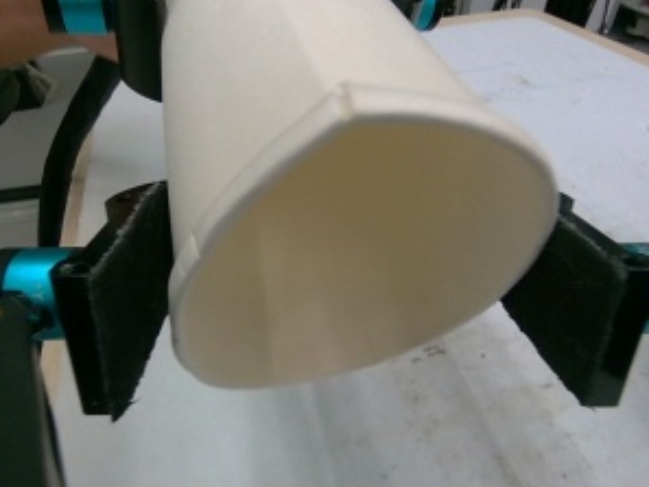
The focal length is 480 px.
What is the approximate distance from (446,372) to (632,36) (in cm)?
304.5

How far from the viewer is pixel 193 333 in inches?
3.25

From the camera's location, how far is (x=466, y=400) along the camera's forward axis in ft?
0.641

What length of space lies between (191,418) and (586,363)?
14.9 cm

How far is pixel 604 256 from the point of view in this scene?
0.270ft

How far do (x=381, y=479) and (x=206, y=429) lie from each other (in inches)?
2.69

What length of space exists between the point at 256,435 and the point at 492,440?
89 millimetres

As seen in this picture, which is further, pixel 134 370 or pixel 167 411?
pixel 167 411

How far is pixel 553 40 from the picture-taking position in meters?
0.525

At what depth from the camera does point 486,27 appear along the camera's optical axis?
563 mm

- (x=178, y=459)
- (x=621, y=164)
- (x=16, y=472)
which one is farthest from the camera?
(x=621, y=164)

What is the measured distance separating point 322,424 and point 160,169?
221 millimetres

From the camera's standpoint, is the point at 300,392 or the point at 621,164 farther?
the point at 621,164

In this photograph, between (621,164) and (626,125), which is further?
(626,125)

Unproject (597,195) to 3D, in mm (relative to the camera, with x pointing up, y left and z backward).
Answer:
(30, -168, -304)

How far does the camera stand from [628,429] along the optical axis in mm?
188

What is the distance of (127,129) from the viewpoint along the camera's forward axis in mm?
374

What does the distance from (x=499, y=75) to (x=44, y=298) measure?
1.502ft

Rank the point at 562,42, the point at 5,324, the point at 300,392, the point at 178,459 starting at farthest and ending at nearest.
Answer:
the point at 562,42, the point at 300,392, the point at 178,459, the point at 5,324

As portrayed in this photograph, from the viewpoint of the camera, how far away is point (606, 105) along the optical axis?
400mm

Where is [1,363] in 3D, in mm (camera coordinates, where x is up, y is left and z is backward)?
(-16, 42, -58)

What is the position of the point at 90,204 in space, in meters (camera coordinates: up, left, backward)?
(0.025, 0.151, -0.297)

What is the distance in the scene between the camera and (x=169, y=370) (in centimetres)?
20.3
